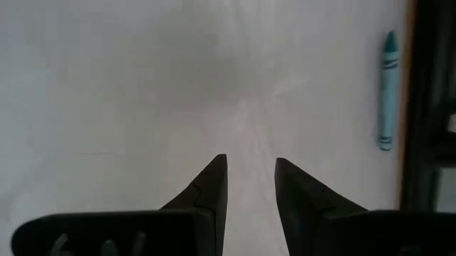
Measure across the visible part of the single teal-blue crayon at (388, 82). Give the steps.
True size ≈ 9.3 cm
Endpoints: (386, 150), (391, 31)
Size in pixels = √((391 - 386)² + (150 - 31)²) = 119 px
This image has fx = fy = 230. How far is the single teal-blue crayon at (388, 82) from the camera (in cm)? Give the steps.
Distance = focal length · true size / size in pixels = 230 · 9.3 / 119 = 18.0 cm
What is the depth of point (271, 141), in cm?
16.9
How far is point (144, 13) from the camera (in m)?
0.127
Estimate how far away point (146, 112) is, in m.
0.145
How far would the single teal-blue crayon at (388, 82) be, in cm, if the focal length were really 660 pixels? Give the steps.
Distance = focal length · true size / size in pixels = 660 · 9.3 / 119 = 51.6 cm
